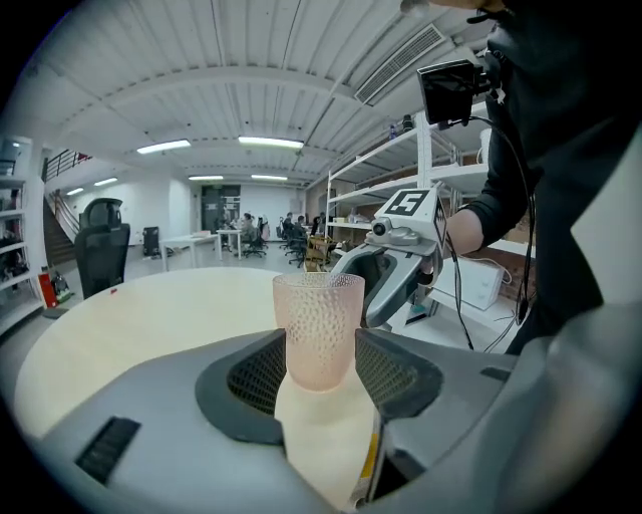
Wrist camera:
From the viewpoint of this photo, the point at column 356, row 242 is 3.12 m away.
In this image, the depth of the point at column 243, row 248 is roughly 4.24 m.
The segment joining the point at column 440, row 146 and the point at column 269, row 188 has a length of 5.40 m.
